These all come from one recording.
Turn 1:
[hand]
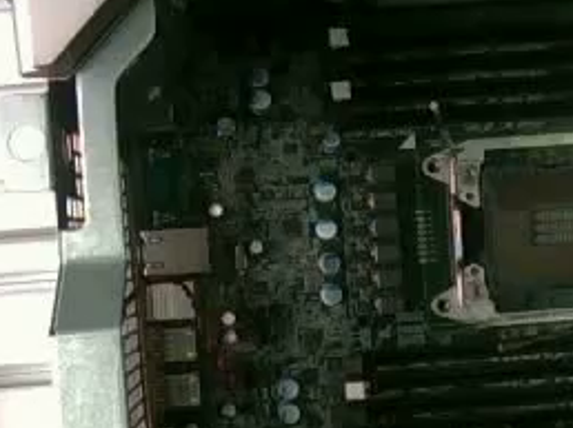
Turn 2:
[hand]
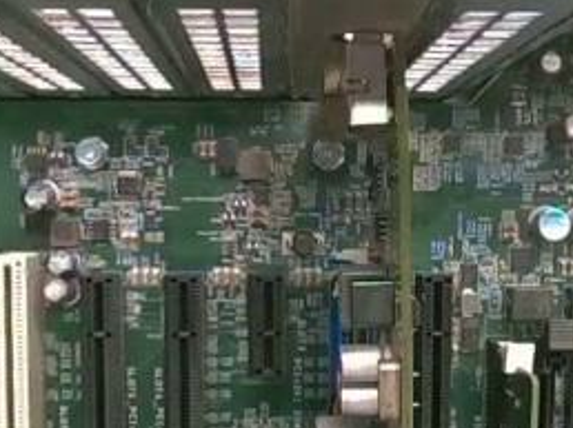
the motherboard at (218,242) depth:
8.6 inches
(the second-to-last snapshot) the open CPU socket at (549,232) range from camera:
13.7 inches
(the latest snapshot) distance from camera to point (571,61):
8.5 inches
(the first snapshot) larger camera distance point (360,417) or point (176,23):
Point (360,417)
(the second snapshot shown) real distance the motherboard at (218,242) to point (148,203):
0.8 inches
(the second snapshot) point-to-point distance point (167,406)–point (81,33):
4.2 inches
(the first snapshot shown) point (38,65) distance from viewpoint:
8.2 inches
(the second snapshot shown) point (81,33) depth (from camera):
5.6 inches
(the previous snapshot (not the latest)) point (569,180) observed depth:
13.7 inches
